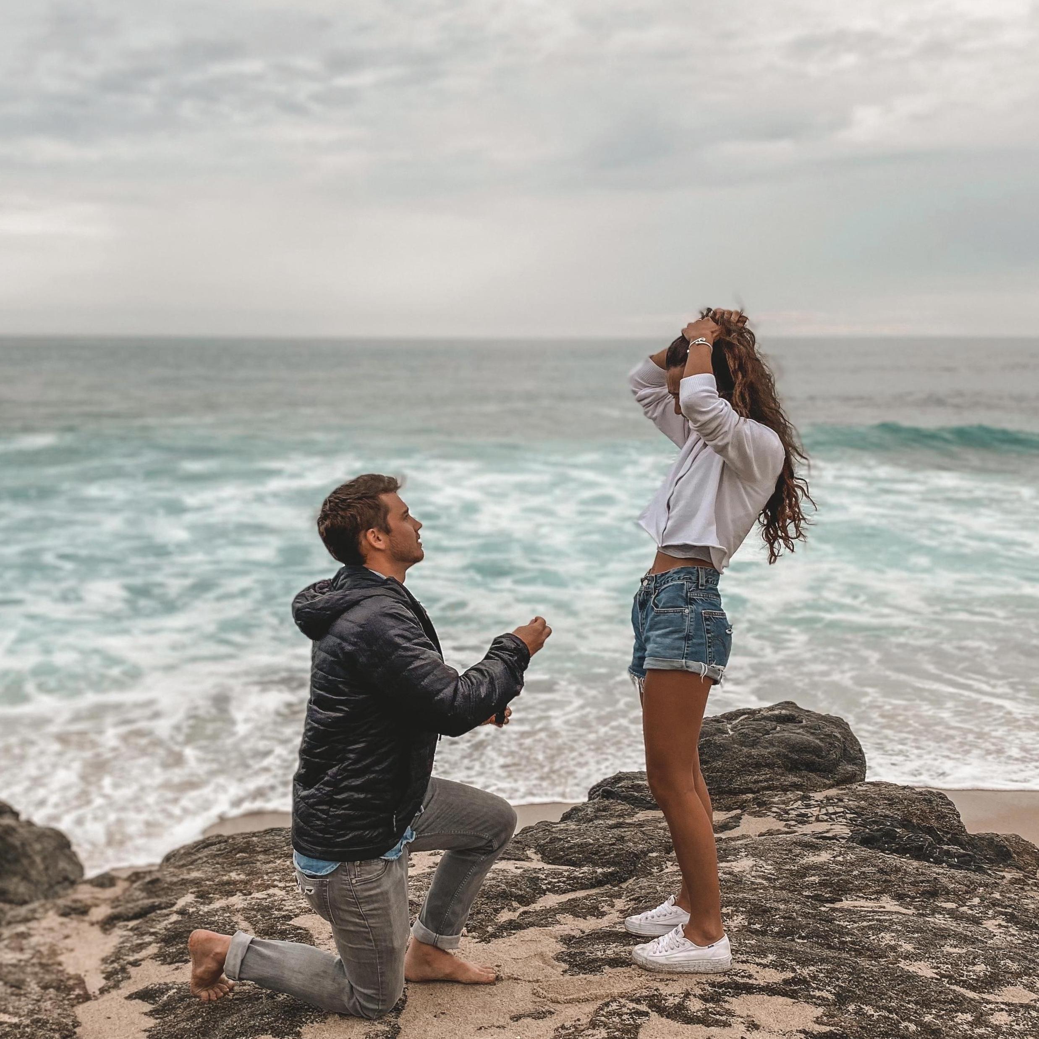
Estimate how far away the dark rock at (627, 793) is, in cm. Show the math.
Edges: (588, 794), (658, 805)
True size ≈ 38.4 cm
Apparent size = √((658 − 588)² + (805 − 794)²) = 71 px
Focal length ≈ 1050 px
Distance = focal length × true size ÷ apparent size = 1050 × 38.4 ÷ 71 = 567.9 cm
